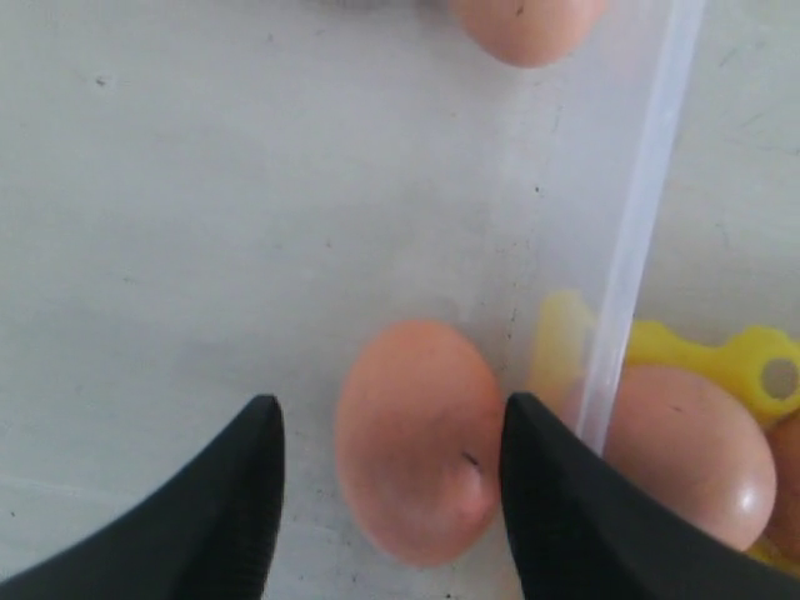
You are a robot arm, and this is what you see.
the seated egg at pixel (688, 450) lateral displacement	0.06m to the right
